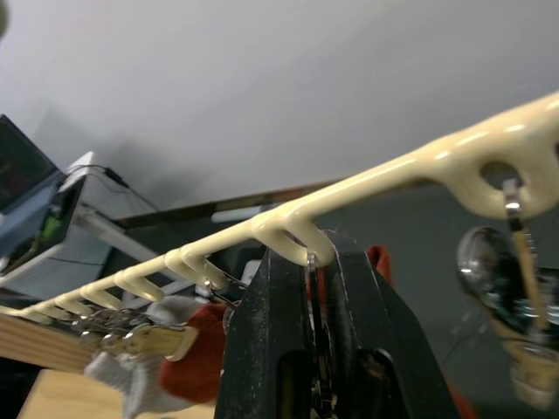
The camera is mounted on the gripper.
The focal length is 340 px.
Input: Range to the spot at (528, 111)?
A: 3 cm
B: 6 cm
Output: B
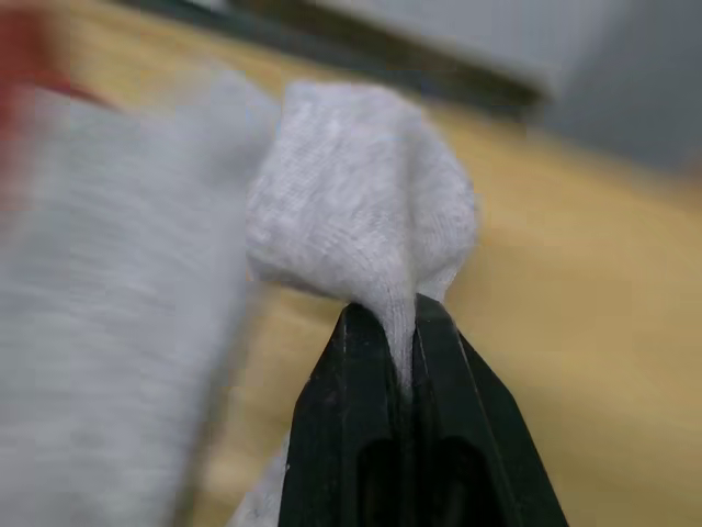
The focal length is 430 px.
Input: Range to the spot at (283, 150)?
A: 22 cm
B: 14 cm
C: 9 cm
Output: C
